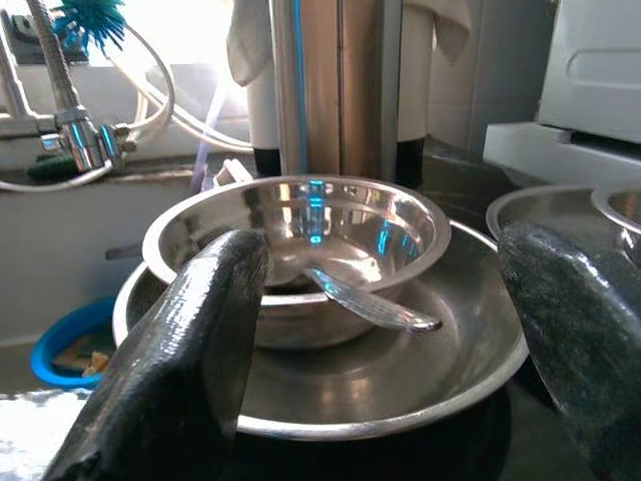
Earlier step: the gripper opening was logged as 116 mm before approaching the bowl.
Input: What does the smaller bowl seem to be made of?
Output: Shiny metal, likely stainless steel
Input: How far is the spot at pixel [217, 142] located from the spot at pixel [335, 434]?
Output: 41.9 cm
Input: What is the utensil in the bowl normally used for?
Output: Eating or serving food
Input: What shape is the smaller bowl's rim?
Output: Round
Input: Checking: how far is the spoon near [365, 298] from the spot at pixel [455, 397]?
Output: 4.1 cm
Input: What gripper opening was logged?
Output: The logged gripper opening was 116 mm.
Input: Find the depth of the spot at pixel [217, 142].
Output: 47.4 cm
